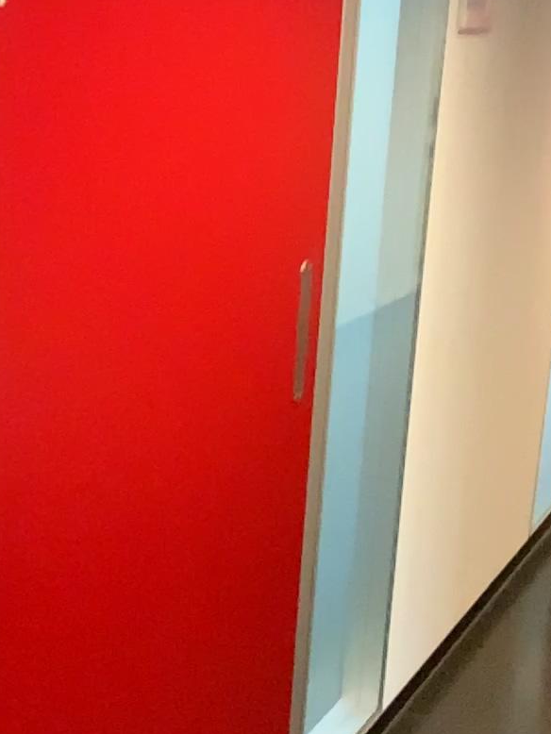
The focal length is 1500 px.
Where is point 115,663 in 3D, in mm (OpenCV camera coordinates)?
(-209, 390, 1989)

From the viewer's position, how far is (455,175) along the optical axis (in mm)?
3084

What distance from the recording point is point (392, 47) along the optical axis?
112 inches

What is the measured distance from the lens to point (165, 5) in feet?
5.98

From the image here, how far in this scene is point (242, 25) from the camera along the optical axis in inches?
80.0

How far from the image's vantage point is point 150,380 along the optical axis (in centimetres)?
195

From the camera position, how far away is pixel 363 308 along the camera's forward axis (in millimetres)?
2859

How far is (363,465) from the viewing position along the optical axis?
2.91 meters

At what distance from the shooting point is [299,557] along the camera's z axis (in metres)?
2.60

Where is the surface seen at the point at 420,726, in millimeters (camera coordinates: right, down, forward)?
(319, 795, 3288)

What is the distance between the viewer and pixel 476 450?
3512 mm

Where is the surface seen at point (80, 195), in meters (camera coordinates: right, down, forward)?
(-0.22, -0.19, 1.72)
